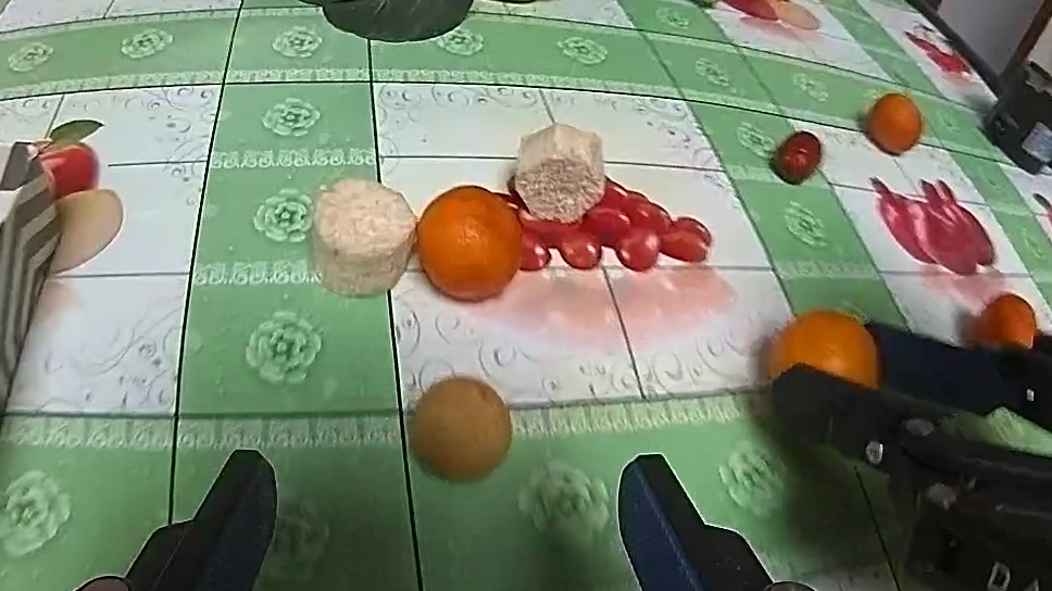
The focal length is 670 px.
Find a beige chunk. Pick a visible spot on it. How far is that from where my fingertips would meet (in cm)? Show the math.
Where the fingertips would meet: at (444, 482), depth ≈ 13.1 cm
Beige chunk: at (559, 177), depth ≈ 20.4 cm
Forward = object depth - fingertip depth = 20.4 - 13.1 = 7.3 cm
Right of the fingertips ≈ 3.6 cm
Down from the fingertips ≈ -7.5 cm
Distance = sqrt(forward^2 + right^2 + down^2) = sqrt(7.3^2 + 3.6^2 + (-7.5)^2) = 11.1 cm
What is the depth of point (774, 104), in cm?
29.1
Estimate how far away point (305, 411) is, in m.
0.168
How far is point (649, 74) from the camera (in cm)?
28.5
